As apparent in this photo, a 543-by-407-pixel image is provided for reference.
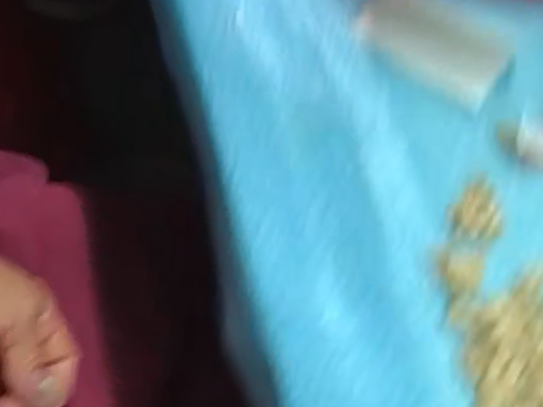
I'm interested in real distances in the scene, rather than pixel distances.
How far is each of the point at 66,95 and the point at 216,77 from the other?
0.68 metres

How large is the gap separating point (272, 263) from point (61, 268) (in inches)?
8.40

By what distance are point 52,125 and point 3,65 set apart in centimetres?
11.0

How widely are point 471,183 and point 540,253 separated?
46 mm

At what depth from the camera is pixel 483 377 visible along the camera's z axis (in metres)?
0.31

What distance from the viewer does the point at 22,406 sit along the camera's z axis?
1.247 feet

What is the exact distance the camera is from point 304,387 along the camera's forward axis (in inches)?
11.93

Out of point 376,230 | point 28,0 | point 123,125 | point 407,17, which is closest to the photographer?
point 376,230

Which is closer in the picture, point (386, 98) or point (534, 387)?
point (534, 387)

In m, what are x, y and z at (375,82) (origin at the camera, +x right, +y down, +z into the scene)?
(0.054, -0.063, 0.367)

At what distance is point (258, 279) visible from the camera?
1.064 ft

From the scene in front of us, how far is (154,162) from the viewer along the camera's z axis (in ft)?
3.36

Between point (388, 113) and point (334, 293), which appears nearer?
point (334, 293)

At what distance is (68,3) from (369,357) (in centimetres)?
72.8

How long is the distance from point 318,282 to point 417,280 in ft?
0.15

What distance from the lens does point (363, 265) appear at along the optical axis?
0.33 meters

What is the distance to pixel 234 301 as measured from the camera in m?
0.32

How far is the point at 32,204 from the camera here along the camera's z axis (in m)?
0.49

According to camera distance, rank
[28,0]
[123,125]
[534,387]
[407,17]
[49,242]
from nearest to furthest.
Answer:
1. [534,387]
2. [407,17]
3. [49,242]
4. [28,0]
5. [123,125]

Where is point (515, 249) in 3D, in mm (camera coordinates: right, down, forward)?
(115, 22, 337)

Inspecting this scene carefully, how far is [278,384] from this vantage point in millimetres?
305

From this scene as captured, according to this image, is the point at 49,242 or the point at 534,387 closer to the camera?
the point at 534,387

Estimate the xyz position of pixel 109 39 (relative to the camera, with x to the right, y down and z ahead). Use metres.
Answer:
(-0.214, -0.217, 0.915)
